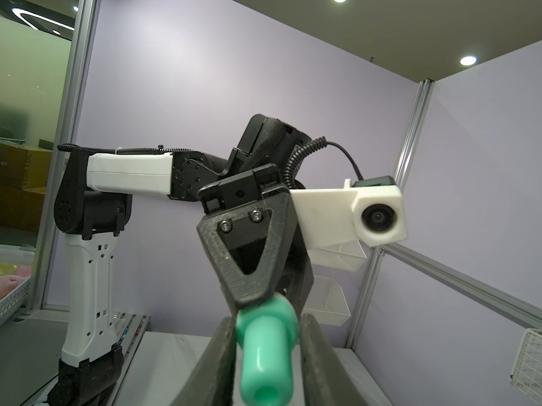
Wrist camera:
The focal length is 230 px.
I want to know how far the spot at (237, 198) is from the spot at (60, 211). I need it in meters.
0.375

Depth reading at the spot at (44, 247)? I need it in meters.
0.604

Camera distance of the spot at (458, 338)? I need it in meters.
0.565

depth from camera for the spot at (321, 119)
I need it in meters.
0.744

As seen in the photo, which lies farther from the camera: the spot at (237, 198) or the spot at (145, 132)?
spot at (145, 132)

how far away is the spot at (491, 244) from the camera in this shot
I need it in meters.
0.537

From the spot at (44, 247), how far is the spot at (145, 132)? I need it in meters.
0.394

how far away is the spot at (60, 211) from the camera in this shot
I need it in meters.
0.362

